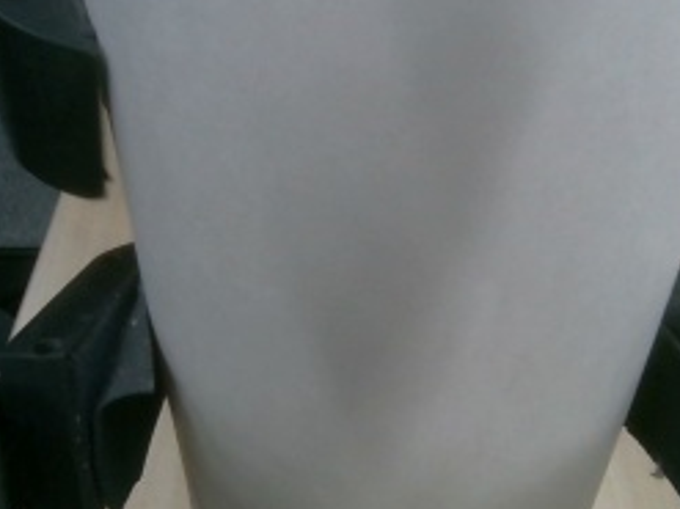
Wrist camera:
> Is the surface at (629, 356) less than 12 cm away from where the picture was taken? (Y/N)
Y
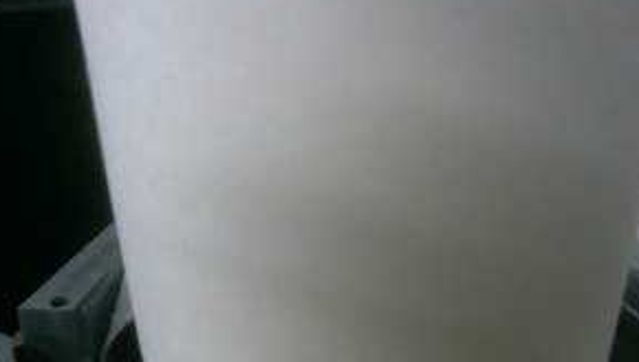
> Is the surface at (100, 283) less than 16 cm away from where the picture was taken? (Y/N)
Y
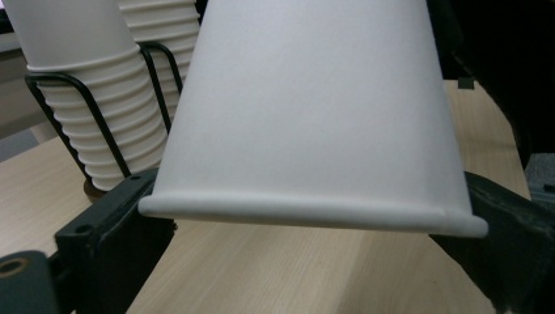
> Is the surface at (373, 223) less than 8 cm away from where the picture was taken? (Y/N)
Y
